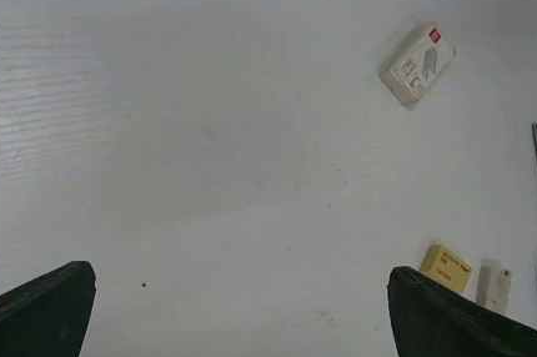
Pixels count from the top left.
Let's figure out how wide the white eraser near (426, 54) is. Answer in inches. 1.3
